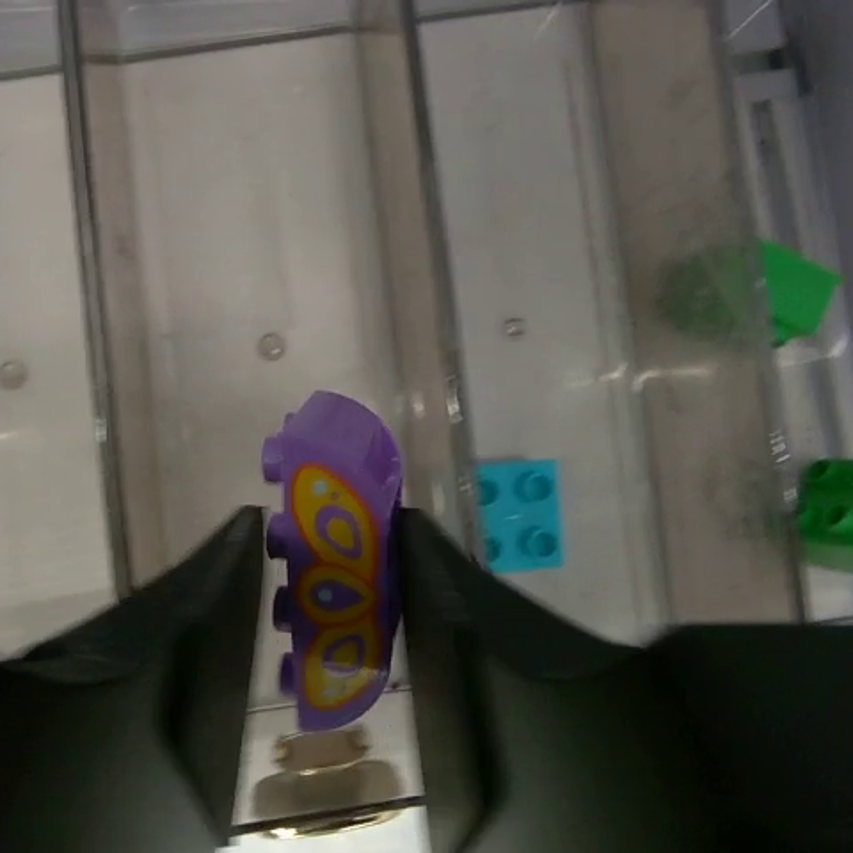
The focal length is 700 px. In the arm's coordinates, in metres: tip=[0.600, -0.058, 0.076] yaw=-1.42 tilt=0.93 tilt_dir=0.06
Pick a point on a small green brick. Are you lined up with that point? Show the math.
Small green brick: at (850, 516)
Spot straight below the gripper: (328, 521)
Error right in the picture: about 0.160 m
Error up in the picture: about -0.004 m
Picture right, in the arm's axes = (cos(yaw), sin(yaw)) = (cos(-1.42), sin(-1.42)) = (0.150, -0.989)
Picture up, in the arm's axes = (-sin(yaw), cos(yaw)) = (0.989, 0.150)
Move = error right * picture right + error up * picture up = 0.160 * (0.150, -0.989) + (-0.004) * (0.989, 0.150) = (0.020, -0.159) m
New position = tip + move = (0.600, -0.058) + (0.020, -0.159) = (0.620, -0.217) m
Distance to move = sqrt(0.020^2 + (-0.159)^2) = 0.160 m
Lined up (within 0.02 m)? 0.160 >= 0.02, so no
